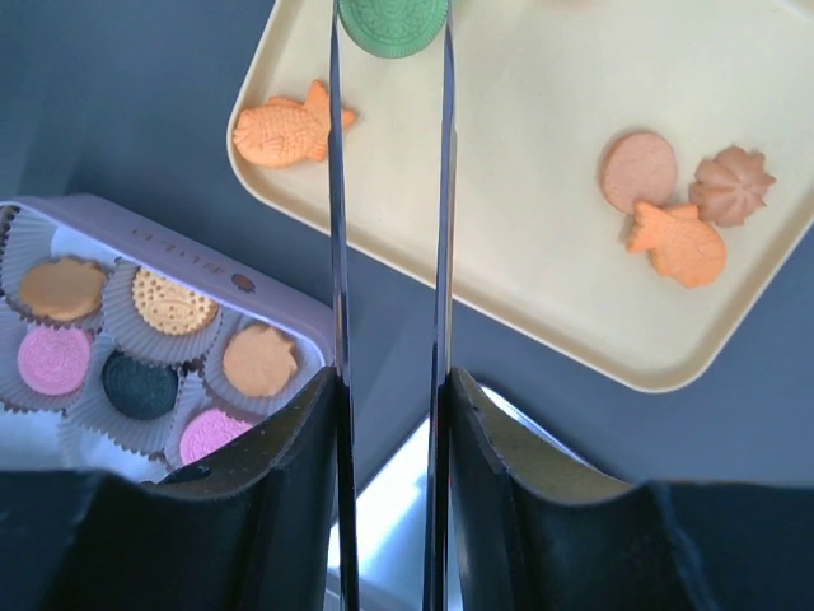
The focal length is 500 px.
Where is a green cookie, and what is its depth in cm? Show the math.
Position in the image: (393, 19)
Endpoints: (344, 29), (441, 29)
Apparent size = 441 - 344 = 97 px
Physical size ≈ 3.9 cm
Depth = focal length · physical size / apparent size = 500 · 3.9 / 97 = 20.1 cm
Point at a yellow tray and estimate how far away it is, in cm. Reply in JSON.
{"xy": [534, 256], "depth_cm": 29.1}
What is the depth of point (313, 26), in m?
0.258
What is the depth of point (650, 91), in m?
0.266
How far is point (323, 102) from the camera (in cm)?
25.8
